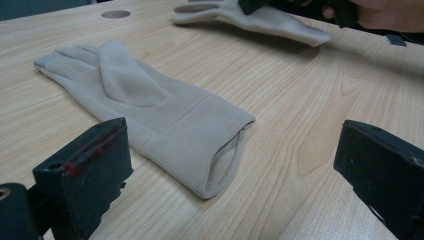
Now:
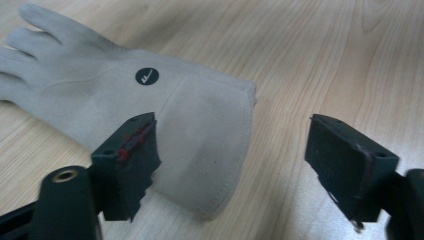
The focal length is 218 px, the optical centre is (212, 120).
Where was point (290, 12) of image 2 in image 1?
[287, 70]
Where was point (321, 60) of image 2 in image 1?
[308, 105]
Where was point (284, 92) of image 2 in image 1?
[276, 121]
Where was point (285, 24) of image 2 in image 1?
[282, 77]
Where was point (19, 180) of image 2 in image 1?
[26, 143]
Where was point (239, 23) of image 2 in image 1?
[246, 69]
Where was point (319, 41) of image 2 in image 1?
[308, 93]
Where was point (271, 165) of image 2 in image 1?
[260, 170]
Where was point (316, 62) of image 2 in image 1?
[304, 106]
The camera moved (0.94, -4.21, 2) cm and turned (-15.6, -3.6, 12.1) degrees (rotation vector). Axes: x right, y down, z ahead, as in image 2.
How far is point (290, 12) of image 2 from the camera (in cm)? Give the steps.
Same point in image 1: (287, 70)
Lens distortion: small
With the camera's turn undone = (287, 70) rotated by (15.6, 3.6, -12.1) degrees = (292, -20)
Disparity in y = -20 - 12 = -32 px
Pixels from centre = -20 - 120 = -140 px
Depth = (focal length × move down - pixels from centre × move ahead) / disparity = (218 × (-4.21) - (-140) × 2) / (-32) = (-917.78 - (-280)) / (-32) = -637.78 / (-32) = 19.9 cm
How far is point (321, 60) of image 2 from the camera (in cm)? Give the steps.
Same point in image 1: (308, 105)
Lens distortion: small
With the camera's turn undone = (308, 105) rotated by (15.6, 3.6, -12.1) degrees = (320, 17)
Disparity in y = 17 - 60 = -43 px
Pixels from centre = 17 - 120 = -103 px
Depth = (focal length × move down - pixels from centre × move ahead) / disparity = (218 × (-4.21) - (-103) × 2) / (-43) = (-917.78 - (-206)) / (-43) = -711.78 / (-43) = 16.6 cm
